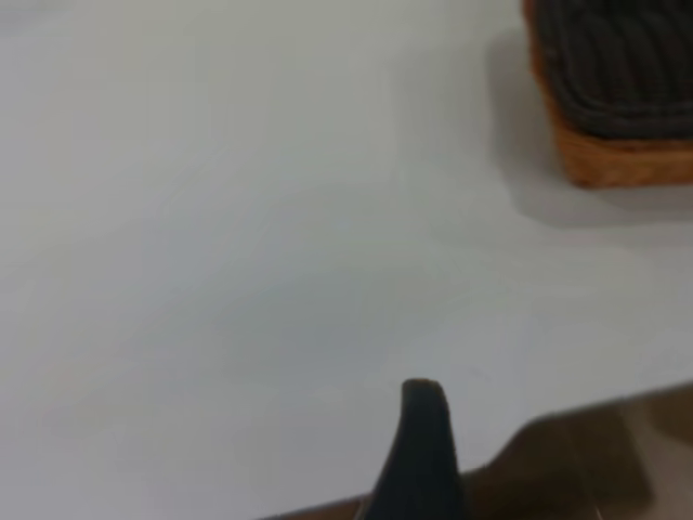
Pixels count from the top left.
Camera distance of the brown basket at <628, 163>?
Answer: 468 mm
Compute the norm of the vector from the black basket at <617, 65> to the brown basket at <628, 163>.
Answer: 110 mm
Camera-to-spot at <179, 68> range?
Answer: 607 mm
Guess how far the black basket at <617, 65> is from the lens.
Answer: 532 mm
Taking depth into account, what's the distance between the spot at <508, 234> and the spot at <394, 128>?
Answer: 137 mm
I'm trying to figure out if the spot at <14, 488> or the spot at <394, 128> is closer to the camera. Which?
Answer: the spot at <14, 488>
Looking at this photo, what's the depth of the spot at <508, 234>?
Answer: 526 mm
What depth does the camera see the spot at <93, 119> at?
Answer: 584 mm
